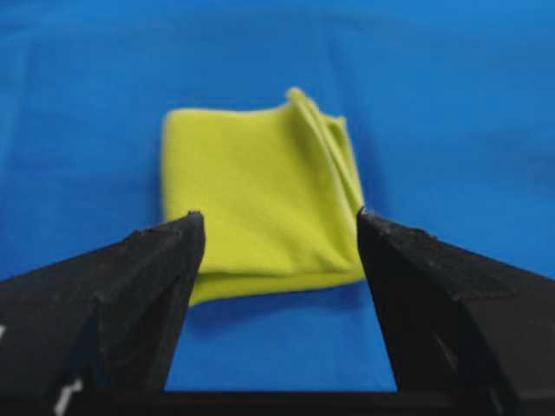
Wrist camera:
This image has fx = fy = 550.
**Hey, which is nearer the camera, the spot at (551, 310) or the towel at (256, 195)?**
spot at (551, 310)

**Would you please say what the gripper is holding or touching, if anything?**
The gripper doesn't appear to be holding anything, though its fingertips are close to or touching the yellow cloth.

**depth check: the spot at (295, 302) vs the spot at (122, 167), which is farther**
spot at (122, 167)

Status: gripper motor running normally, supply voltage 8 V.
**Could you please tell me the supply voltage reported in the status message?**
8 V

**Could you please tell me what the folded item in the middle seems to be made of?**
It seems to be made of soft fabric.

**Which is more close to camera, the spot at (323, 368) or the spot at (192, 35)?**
spot at (323, 368)

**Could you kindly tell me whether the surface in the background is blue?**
Yes, it is blue.

